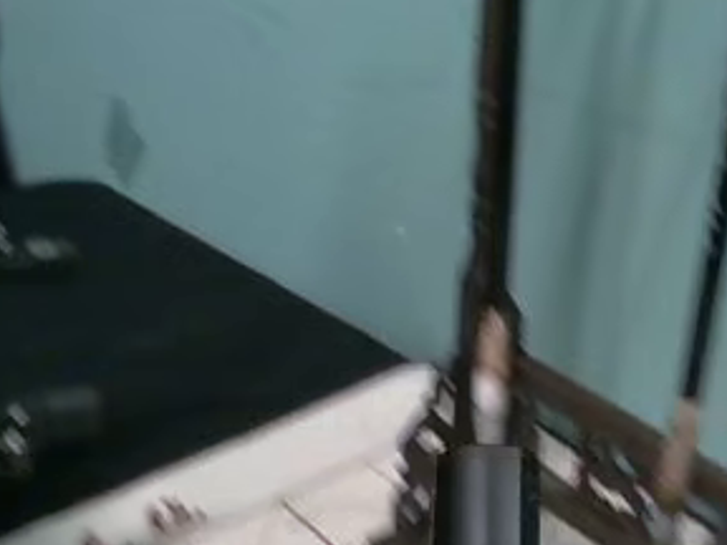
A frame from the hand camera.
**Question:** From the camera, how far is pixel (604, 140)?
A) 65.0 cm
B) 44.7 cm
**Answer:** B

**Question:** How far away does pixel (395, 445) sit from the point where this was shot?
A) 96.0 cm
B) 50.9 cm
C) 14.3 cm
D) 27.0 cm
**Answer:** B

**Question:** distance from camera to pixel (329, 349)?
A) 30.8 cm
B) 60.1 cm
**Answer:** B

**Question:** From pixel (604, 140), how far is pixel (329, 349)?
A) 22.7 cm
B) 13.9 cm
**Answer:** A

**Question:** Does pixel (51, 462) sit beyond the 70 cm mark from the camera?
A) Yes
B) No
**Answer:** B

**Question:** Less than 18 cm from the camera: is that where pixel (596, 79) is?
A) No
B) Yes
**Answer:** A

